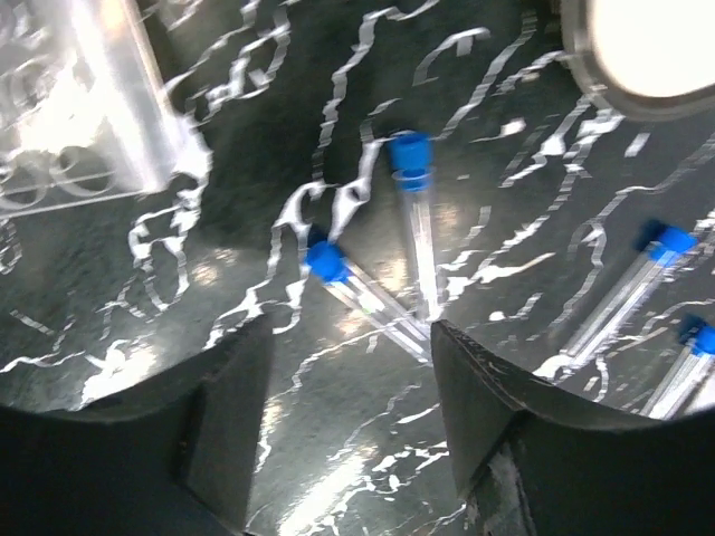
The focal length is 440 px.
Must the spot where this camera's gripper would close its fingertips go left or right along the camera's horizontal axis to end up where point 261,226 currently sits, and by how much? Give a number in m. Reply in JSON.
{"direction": "left", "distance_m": 0.035}

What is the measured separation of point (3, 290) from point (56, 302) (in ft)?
0.06

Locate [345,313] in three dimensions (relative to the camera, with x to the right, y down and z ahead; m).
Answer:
(-0.006, 0.018, 0.194)

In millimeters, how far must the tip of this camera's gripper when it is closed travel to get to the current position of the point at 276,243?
49

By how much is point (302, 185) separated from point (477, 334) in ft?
0.38

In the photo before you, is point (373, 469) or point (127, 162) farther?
point (373, 469)

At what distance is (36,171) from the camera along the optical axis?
141mm

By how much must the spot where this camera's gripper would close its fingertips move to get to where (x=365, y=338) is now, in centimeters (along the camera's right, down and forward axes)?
(0.5, 1.2, 5.5)

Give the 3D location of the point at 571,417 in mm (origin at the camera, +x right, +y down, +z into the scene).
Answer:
(34, 23, 70)

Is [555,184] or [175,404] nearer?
[175,404]

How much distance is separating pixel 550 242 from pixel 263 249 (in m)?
0.13

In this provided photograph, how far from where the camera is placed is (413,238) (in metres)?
0.18

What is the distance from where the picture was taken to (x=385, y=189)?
169mm

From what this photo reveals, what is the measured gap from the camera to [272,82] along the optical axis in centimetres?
14.3

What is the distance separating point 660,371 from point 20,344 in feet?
1.09

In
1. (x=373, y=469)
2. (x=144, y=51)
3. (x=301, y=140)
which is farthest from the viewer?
(x=373, y=469)

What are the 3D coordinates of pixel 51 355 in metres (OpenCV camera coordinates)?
(-0.126, 0.034, 0.176)

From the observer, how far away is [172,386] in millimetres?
85

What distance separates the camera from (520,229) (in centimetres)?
19.1

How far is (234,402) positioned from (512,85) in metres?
0.14

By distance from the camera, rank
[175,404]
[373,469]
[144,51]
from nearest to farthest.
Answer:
[175,404]
[144,51]
[373,469]

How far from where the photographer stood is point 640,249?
0.690 feet

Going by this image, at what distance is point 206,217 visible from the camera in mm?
161

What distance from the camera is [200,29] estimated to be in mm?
132

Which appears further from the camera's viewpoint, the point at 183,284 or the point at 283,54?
the point at 183,284

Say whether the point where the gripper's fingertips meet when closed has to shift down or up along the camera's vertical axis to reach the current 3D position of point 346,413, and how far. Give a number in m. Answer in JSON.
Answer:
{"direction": "down", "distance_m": 0.054}
